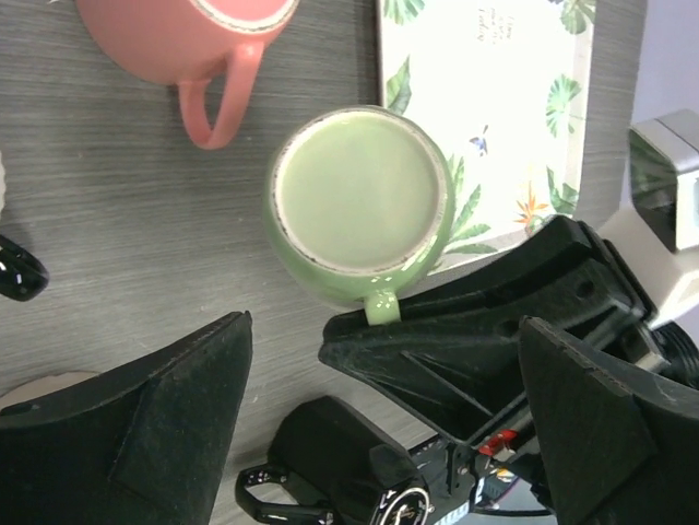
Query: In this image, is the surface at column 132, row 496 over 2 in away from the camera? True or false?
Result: true
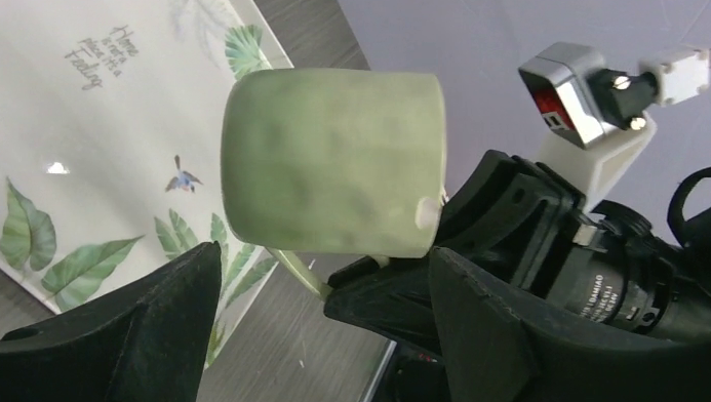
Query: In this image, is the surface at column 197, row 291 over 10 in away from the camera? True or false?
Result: false
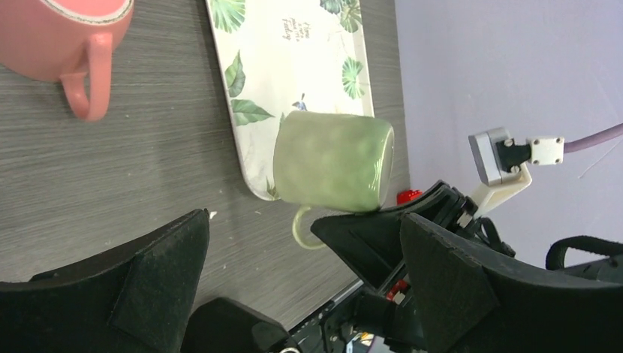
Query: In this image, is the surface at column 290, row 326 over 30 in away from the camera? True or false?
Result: false
